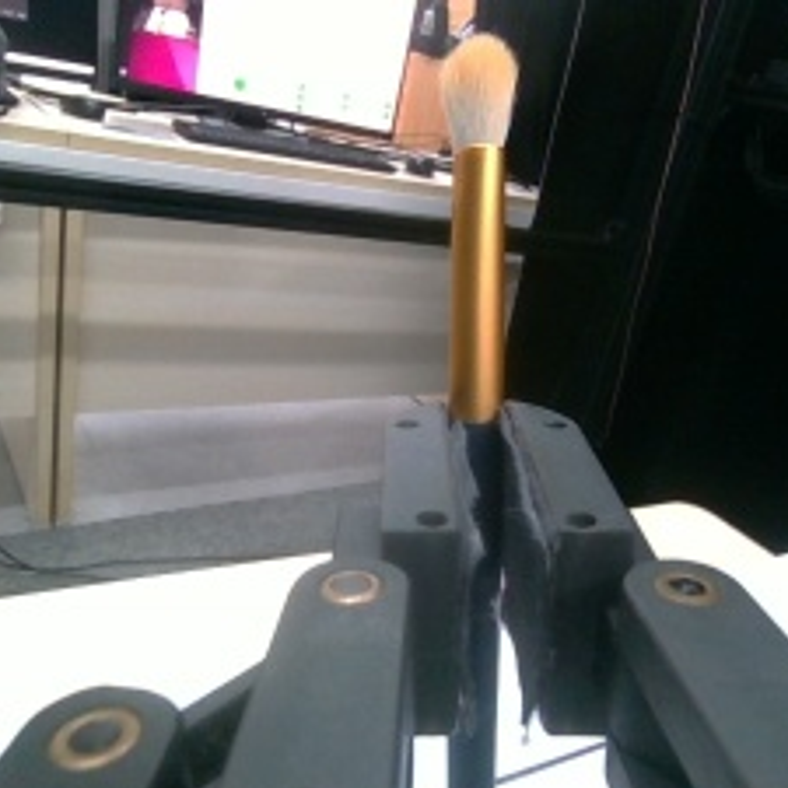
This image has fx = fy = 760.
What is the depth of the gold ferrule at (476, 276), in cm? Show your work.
Real size ≈ 4.0 cm
Edges: (476, 148), (476, 422)
Size in the image = 422 - 148 = 274 px
Distance = focal length × real size / size in the image = 760 × 4.0 / 274 = 11.1 cm
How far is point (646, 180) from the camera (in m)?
1.325
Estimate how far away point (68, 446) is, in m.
1.422
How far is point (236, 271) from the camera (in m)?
1.444
